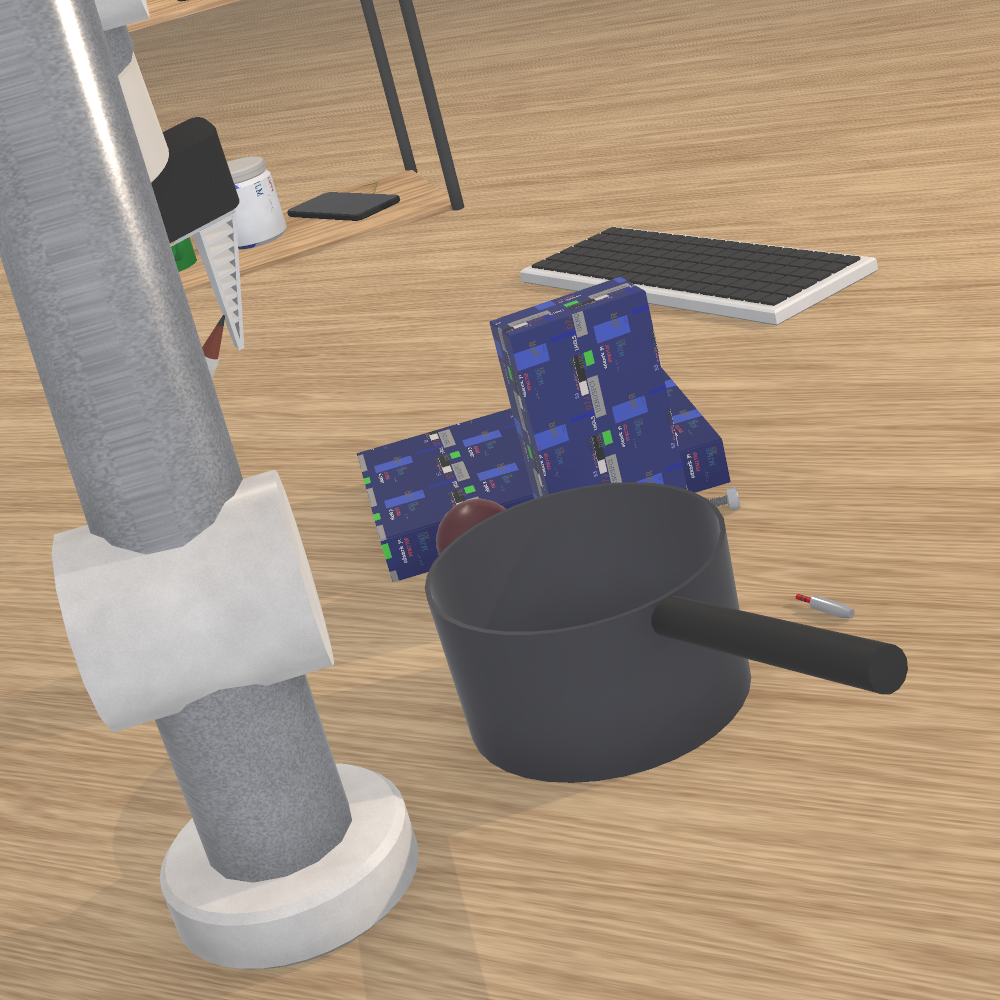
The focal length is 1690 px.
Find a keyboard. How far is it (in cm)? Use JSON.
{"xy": [705, 272], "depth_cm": 155.6}
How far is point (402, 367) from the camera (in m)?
1.57
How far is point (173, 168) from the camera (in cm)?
103.3
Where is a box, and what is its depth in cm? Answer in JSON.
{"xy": [589, 390], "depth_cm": 103.0}
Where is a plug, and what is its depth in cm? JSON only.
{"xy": [827, 606], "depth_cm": 99.3}
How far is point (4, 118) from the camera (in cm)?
73.5
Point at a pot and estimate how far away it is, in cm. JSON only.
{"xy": [625, 662], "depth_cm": 86.9}
